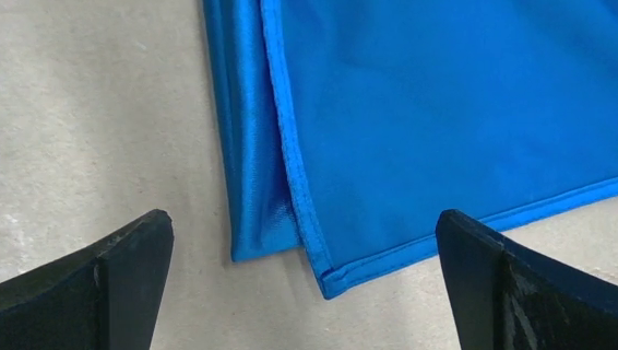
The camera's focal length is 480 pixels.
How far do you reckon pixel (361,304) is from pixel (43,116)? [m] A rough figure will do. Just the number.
0.14
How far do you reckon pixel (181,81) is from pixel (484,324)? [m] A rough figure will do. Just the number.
0.12
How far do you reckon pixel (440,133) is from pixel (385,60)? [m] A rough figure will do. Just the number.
0.04
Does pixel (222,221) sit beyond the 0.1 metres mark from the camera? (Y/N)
Y
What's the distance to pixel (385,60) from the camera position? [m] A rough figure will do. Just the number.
0.18
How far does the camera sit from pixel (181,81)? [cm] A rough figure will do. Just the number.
17
